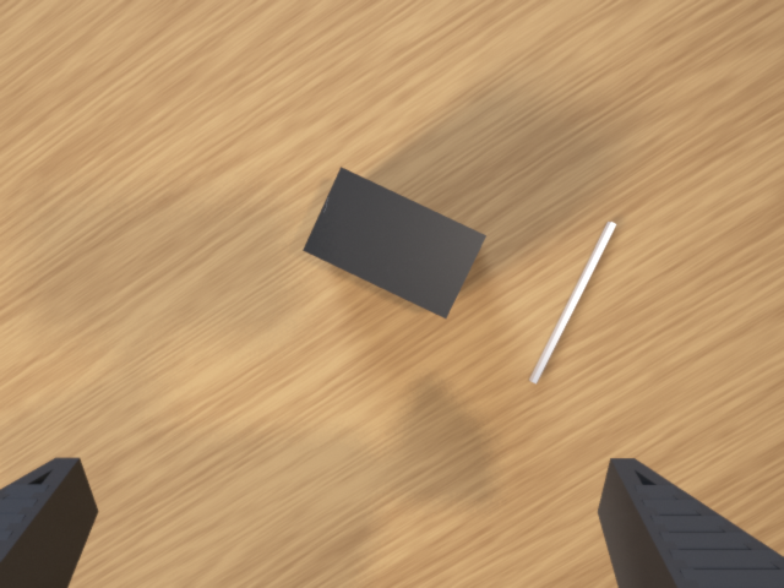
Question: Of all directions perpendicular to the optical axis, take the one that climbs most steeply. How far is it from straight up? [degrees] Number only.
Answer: 84

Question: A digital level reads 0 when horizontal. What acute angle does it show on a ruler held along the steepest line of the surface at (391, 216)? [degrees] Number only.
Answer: 0

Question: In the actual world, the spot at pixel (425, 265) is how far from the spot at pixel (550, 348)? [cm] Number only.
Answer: 8.3

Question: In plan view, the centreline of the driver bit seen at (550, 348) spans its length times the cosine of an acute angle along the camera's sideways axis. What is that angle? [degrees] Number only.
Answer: 65

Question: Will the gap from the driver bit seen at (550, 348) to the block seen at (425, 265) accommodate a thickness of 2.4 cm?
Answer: yes

